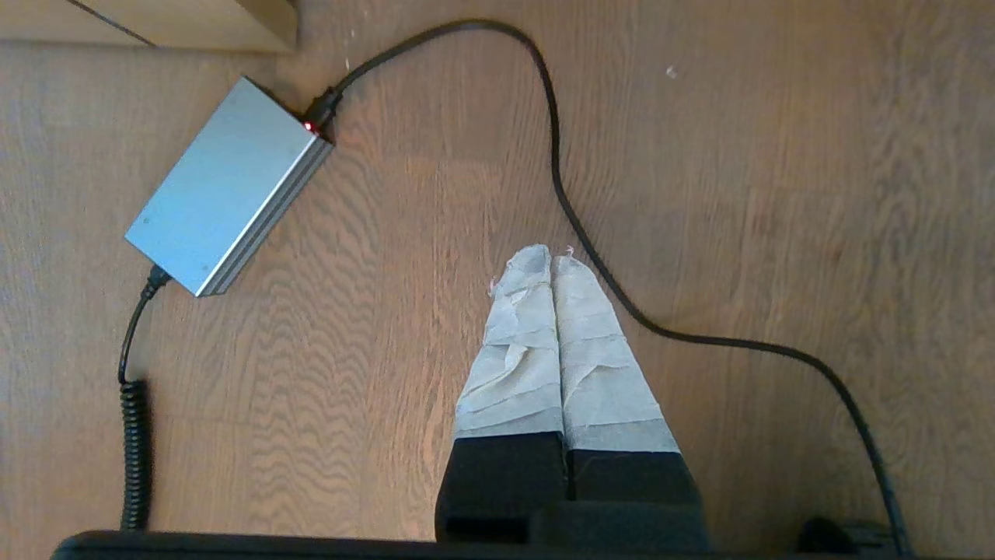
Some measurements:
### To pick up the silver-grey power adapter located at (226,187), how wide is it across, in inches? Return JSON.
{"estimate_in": 4.5}

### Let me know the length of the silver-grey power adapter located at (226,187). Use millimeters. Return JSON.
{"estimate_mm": 218}

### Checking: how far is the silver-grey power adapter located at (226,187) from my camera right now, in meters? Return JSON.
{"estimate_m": 0.527}

